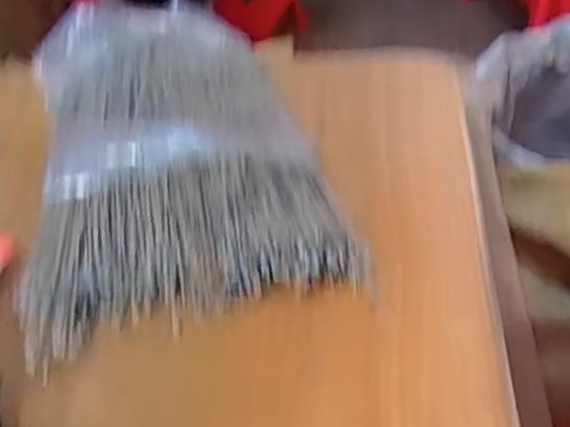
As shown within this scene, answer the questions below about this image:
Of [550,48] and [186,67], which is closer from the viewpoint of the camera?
[186,67]

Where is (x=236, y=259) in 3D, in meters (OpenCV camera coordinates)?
(-0.022, 0.021, 0.333)

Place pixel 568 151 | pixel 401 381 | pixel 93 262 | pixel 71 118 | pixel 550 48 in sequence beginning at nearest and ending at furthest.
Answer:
pixel 401 381
pixel 93 262
pixel 71 118
pixel 550 48
pixel 568 151

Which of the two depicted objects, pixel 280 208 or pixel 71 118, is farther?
pixel 71 118

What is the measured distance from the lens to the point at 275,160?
360mm

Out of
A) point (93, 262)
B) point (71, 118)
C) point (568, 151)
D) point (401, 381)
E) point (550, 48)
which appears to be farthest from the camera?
point (568, 151)

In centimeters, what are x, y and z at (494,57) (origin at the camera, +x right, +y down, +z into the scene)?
(18.7, -13.9, 61.8)

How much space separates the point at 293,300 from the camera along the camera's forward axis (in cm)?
32.0

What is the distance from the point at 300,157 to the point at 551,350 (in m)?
0.334

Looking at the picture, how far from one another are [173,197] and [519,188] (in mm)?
228

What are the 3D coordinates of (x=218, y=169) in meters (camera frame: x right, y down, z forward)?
(-0.032, -0.021, 0.352)

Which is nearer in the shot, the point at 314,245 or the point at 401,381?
the point at 401,381

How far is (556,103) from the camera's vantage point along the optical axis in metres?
0.721

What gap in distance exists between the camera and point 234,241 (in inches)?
13.22

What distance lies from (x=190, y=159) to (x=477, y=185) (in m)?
0.147

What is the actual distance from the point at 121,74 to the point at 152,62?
20mm

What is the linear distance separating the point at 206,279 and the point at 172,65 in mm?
145

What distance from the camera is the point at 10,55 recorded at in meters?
1.573

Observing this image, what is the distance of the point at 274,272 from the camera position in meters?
0.327

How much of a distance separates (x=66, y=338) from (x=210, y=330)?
60mm

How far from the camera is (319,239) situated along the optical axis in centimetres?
33.2

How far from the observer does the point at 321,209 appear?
0.346m

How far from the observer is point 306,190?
0.353m
